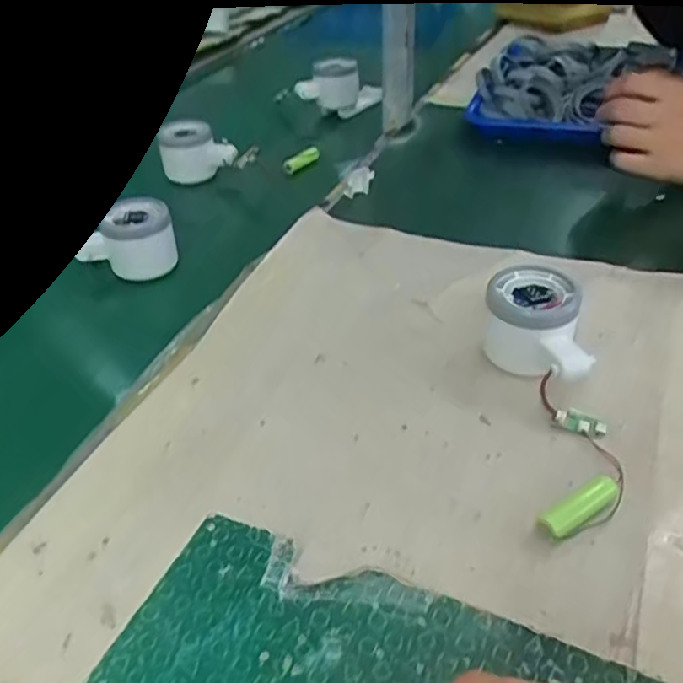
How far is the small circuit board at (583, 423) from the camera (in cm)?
38.5
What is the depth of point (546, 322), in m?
0.40
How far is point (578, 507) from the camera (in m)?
0.33
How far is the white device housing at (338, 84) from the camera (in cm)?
85.7
